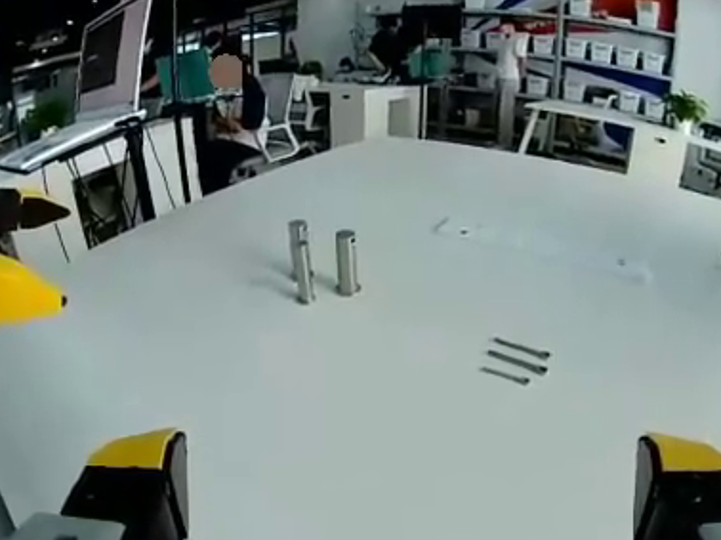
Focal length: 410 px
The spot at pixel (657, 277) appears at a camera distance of 16.4 inches.
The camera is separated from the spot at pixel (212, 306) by 15.7 inches.
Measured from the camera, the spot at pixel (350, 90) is 135.7 inches away.
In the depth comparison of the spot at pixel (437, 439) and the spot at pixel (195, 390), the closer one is the spot at pixel (437, 439).
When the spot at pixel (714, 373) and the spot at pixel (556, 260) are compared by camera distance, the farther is the spot at pixel (556, 260).
